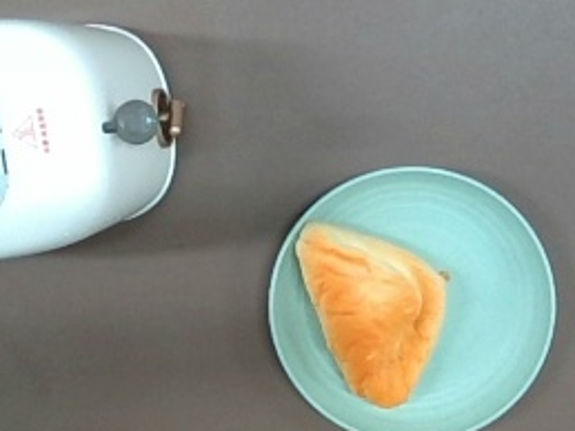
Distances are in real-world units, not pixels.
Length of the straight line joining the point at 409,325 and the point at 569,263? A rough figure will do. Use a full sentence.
Between the point at 409,325 and the point at 569,263, the distance is 125 mm.

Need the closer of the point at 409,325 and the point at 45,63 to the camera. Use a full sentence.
Of the point at 409,325 and the point at 45,63, the camera is closer to the point at 45,63.

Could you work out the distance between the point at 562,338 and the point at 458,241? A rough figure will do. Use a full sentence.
The distance of the point at 562,338 from the point at 458,241 is about 106 mm.

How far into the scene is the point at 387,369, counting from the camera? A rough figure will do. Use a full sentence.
In camera coordinates, the point at 387,369 has a depth of 589 mm.

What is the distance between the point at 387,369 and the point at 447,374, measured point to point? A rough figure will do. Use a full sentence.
distance from the point at 387,369 to the point at 447,374 is roughly 51 mm

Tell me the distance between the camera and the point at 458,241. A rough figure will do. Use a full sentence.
From the lens, the point at 458,241 is about 594 mm away.

